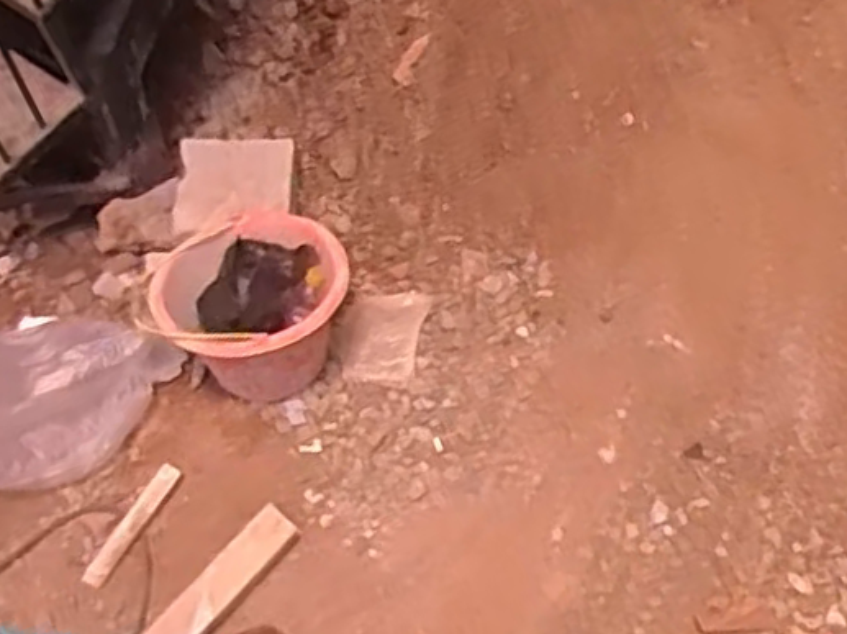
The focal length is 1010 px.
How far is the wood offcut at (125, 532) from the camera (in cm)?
149.9
